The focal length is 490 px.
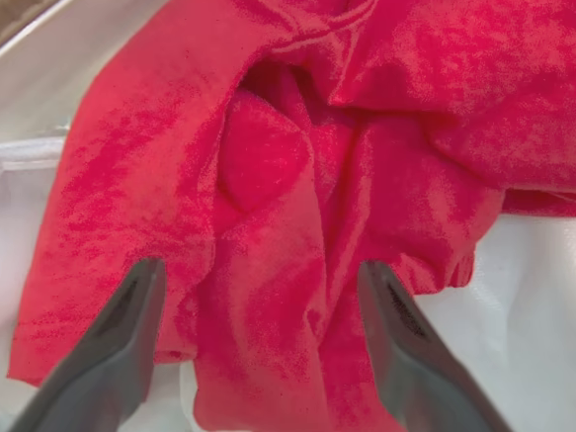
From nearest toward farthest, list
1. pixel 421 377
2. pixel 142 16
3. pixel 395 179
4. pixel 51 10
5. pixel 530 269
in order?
pixel 421 377
pixel 51 10
pixel 142 16
pixel 395 179
pixel 530 269

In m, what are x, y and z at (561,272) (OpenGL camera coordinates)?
(0.110, -0.023, -0.199)

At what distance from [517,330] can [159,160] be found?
0.160 meters

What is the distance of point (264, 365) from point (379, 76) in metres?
0.090

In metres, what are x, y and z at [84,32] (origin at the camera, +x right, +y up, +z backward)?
(-0.055, 0.050, -0.129)

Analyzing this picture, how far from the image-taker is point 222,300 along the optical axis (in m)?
0.136

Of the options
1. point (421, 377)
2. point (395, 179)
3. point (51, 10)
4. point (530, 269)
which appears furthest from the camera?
point (530, 269)

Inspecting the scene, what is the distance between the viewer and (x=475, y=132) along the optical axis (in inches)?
6.22

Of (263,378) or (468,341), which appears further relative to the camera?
(468,341)

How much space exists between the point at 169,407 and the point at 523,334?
0.481 ft

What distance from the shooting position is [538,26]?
0.460 ft

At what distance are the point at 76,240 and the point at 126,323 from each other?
7.1 cm

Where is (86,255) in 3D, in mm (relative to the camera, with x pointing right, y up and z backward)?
(-60, -12, -138)

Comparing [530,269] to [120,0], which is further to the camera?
[530,269]

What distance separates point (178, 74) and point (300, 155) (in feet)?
0.134

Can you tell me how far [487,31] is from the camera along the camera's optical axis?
0.141 m

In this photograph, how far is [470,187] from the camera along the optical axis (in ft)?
0.550

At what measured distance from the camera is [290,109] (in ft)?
0.487

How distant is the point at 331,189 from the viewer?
0.157 m

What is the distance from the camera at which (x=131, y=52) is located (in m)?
0.133

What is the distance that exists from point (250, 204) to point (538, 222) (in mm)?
129

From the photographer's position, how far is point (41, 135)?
140 millimetres

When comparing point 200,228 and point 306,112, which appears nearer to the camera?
point 200,228
